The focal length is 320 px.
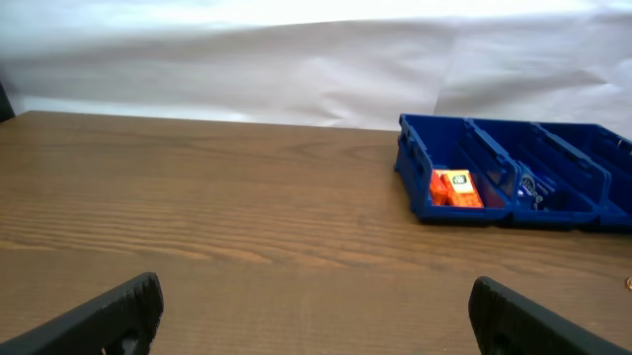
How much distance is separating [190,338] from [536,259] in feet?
1.16

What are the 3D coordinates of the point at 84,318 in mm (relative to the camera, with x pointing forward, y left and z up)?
(72, 51, -32)

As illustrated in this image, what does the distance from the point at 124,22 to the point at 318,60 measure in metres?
0.33

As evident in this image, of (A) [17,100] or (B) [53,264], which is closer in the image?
(B) [53,264]

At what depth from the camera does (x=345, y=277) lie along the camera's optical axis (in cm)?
31.1

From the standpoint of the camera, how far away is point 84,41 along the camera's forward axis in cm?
55.1

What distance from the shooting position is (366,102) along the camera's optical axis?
587mm

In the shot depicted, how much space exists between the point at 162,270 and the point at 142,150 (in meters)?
0.27

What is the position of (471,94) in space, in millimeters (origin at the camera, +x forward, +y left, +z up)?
(570, -291, 151)

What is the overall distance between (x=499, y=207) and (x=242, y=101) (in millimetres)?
452

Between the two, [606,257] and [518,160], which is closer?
[606,257]

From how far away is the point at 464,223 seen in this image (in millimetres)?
388

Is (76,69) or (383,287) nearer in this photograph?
(383,287)

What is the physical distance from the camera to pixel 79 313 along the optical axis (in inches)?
2.86

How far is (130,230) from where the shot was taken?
13.89 inches

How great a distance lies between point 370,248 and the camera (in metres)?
0.35

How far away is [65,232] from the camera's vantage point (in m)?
0.35

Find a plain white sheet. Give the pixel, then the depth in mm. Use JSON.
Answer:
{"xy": [247, 59], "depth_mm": 557}
